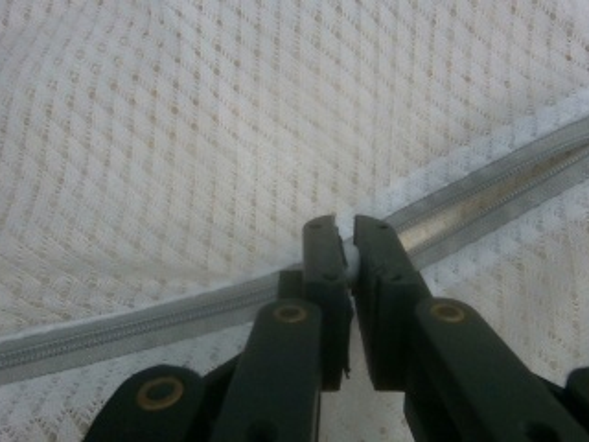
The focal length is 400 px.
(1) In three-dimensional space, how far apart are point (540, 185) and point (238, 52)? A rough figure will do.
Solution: ~12 centimeters
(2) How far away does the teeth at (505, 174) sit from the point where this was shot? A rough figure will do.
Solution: ~14 centimeters
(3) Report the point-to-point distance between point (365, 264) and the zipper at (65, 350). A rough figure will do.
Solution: ~8 centimeters
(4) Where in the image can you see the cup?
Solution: Not in view
